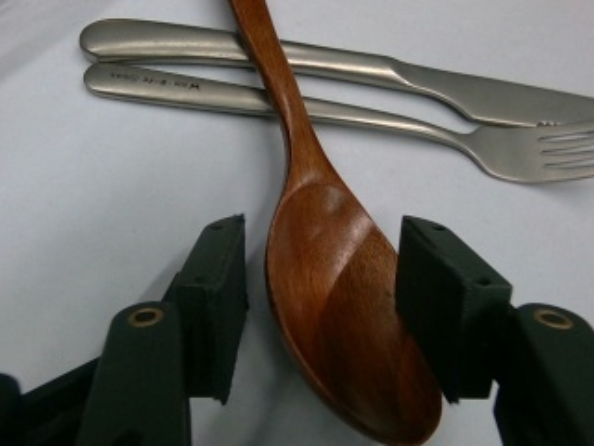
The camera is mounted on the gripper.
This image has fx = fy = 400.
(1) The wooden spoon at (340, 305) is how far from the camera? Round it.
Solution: Looks like 4 in.
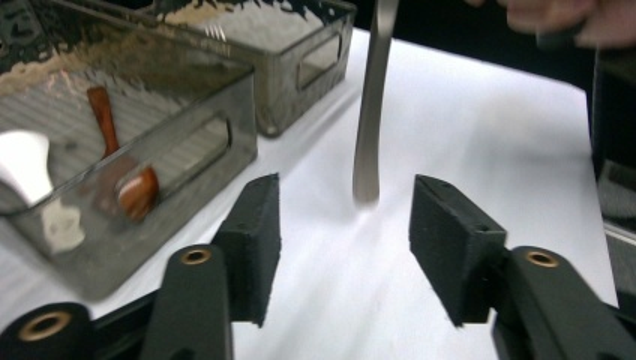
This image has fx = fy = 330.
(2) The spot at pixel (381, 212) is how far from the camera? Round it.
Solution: Looks like 9 in.
